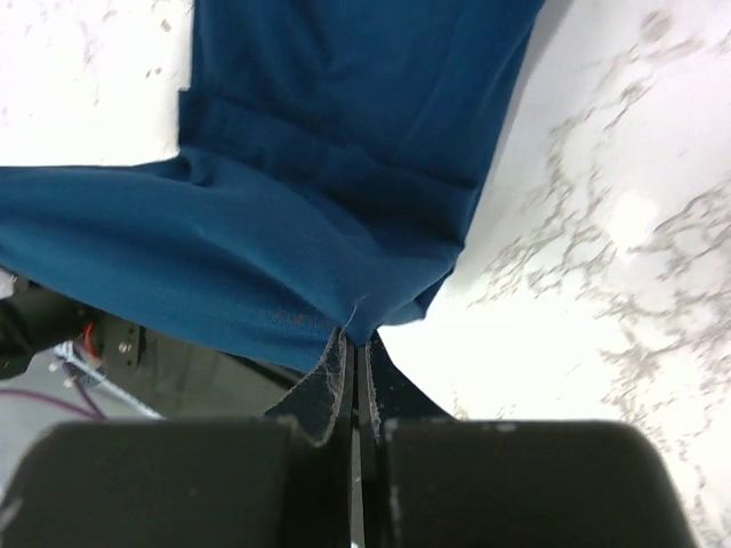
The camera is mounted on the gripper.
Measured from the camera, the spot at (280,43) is 0.291 m away.
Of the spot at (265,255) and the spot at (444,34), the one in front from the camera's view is the spot at (265,255).
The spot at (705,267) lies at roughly 0.234 m from the camera.
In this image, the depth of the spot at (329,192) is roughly 0.299 m.
